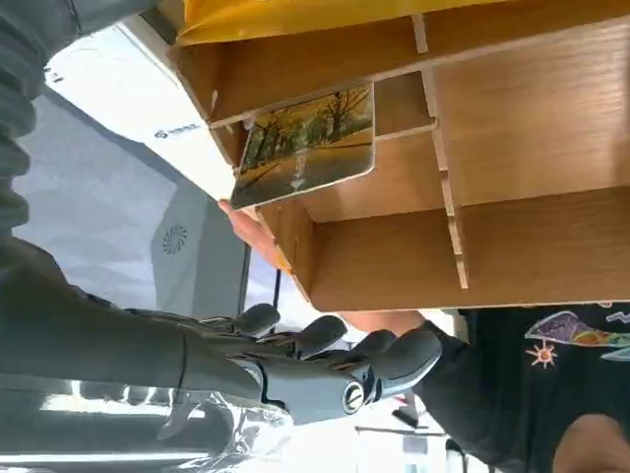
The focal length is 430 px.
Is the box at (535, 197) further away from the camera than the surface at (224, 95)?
yes

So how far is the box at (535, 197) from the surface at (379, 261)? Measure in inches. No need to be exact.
4 in

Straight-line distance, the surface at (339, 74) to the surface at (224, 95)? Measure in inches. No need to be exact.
2 in

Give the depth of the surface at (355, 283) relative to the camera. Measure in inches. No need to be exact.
10 in

